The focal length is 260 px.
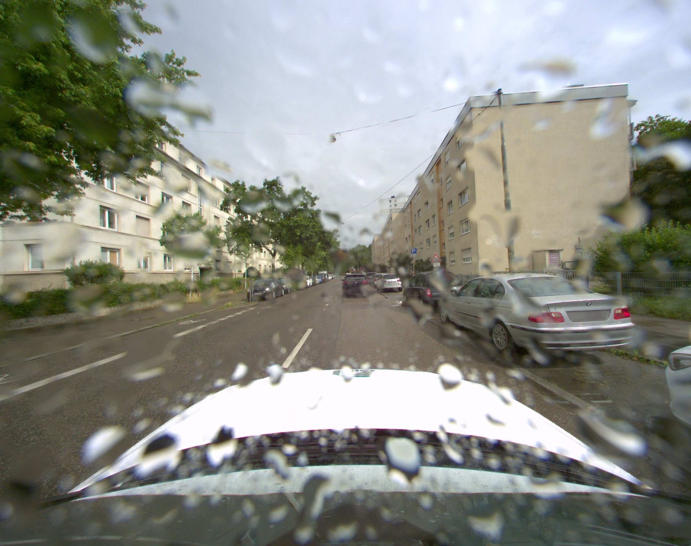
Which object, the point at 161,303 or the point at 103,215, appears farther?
the point at 103,215

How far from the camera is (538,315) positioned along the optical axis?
12.9 feet

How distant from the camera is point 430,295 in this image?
30.4ft

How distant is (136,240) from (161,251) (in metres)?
2.96

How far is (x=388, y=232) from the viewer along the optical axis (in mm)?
70627

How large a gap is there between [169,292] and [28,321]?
22.5 ft

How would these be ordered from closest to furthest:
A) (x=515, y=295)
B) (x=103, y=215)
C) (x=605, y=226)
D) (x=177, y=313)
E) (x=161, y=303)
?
(x=515, y=295)
(x=177, y=313)
(x=161, y=303)
(x=103, y=215)
(x=605, y=226)

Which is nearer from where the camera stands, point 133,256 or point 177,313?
point 177,313

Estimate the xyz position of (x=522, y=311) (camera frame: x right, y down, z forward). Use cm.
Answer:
(278, 63, 416)

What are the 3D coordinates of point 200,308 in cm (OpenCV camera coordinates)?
(-773, 188, 1339)

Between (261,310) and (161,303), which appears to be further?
(161,303)

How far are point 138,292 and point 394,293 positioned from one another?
15.5m

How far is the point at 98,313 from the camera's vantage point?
1096 centimetres

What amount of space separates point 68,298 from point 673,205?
35353 millimetres

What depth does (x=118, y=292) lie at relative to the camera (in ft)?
39.0

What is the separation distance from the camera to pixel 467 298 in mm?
5922

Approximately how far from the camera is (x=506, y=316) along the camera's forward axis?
4.46 metres

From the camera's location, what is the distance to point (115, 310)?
38.8 feet

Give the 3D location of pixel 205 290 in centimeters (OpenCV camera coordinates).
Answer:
(-1104, 141, 1975)

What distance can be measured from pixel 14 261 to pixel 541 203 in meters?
37.8

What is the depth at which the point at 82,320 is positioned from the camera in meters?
10.2

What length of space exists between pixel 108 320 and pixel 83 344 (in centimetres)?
514

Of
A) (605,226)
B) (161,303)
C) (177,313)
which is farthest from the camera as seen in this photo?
(605,226)
